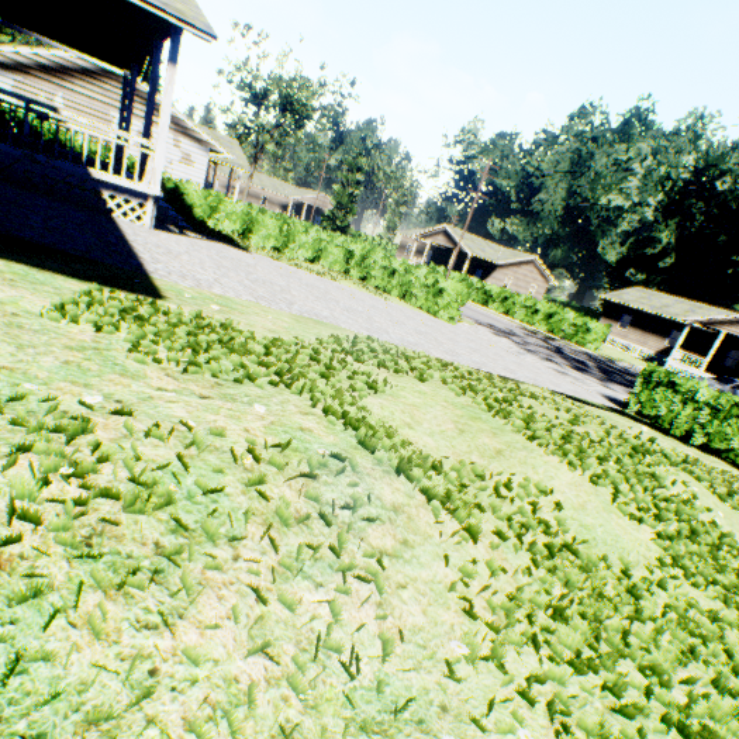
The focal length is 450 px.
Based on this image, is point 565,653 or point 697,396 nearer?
point 565,653

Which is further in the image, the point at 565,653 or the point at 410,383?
the point at 410,383

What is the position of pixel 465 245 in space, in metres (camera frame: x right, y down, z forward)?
(10.73, -13.75, 51.69)

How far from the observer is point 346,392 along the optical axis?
3868mm

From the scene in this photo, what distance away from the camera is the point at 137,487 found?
199cm

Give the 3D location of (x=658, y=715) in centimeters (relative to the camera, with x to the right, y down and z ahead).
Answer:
(148, 178, 222)

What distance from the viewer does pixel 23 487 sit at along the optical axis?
1690mm

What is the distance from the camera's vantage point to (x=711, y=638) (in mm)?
2921

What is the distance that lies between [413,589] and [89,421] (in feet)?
5.92

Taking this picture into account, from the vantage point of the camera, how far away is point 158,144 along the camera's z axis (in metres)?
10.7

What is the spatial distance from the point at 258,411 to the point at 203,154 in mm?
26819

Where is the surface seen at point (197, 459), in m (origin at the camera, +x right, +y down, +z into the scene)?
(-0.91, 0.48, 2.34)

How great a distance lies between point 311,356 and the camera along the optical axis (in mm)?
4563

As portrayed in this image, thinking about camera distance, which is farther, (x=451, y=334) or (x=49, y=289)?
(x=451, y=334)

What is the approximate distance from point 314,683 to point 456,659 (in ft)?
2.49

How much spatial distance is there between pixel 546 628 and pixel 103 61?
22454mm

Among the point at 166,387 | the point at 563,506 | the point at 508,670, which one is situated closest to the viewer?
the point at 508,670

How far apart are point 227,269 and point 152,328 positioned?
257 inches

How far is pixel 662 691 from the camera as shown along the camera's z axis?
2305mm

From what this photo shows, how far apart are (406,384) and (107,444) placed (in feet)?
10.6

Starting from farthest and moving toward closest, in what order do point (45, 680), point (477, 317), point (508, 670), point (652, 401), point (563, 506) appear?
point (477, 317) > point (652, 401) > point (563, 506) > point (508, 670) > point (45, 680)

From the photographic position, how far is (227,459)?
2425 millimetres

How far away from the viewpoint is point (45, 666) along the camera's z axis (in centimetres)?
140
